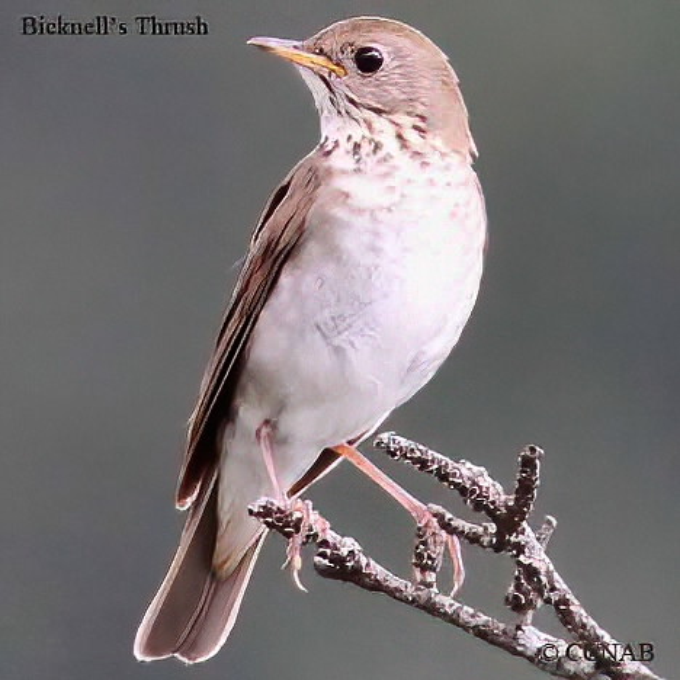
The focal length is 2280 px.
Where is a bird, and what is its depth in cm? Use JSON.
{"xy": [326, 308], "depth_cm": 53.7}
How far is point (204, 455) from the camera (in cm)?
58.0
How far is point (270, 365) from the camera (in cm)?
55.4
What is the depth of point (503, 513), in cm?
47.8
